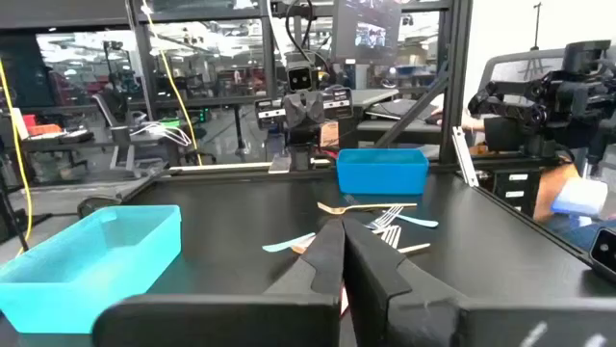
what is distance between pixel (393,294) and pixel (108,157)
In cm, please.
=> It's about 398.4cm.
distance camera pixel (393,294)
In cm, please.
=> I'd say 5.9cm.
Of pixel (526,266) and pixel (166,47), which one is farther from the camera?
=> Pixel (166,47).
